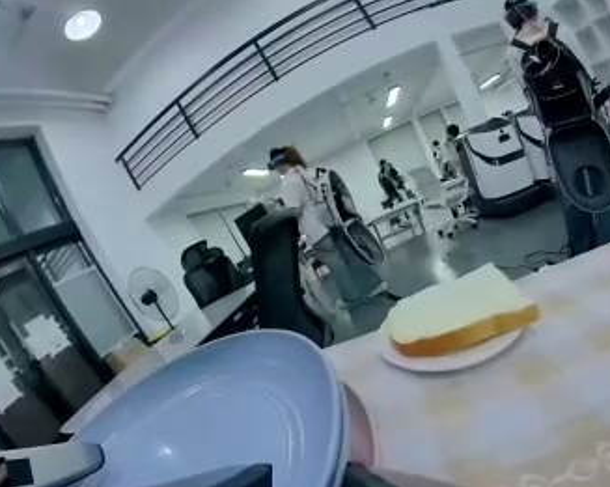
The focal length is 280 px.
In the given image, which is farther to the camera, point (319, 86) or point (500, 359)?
point (319, 86)

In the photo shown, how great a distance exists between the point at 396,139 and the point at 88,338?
265.99 inches

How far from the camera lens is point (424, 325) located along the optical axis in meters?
0.240

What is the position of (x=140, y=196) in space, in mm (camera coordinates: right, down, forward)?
(-2868, -944, 4768)

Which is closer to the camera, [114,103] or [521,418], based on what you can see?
[521,418]

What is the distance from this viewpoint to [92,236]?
3.825 metres

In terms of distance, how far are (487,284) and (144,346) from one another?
164.10 inches

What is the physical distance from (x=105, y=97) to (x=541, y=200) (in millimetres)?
6771

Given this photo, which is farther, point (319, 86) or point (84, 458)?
point (319, 86)

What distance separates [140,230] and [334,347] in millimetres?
5187

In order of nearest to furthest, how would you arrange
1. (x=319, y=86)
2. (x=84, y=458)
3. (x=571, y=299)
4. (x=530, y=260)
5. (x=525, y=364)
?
(x=84, y=458) → (x=525, y=364) → (x=571, y=299) → (x=530, y=260) → (x=319, y=86)

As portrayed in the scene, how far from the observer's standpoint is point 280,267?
953 mm

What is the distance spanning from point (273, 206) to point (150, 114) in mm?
3459

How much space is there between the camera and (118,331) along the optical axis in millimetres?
3724

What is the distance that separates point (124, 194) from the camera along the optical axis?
462.6 cm

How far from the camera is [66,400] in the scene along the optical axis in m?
2.493

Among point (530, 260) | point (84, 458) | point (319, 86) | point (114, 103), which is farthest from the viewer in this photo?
point (114, 103)

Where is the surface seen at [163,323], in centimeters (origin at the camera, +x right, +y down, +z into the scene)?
(-220.0, 113.7, 395.7)

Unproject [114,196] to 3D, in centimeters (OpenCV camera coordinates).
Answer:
(-318.7, -94.5, 444.3)

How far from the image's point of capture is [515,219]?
2685 millimetres

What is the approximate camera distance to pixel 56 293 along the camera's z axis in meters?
3.066

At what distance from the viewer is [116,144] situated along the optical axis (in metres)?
4.823

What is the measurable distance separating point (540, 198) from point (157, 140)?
18.018 feet
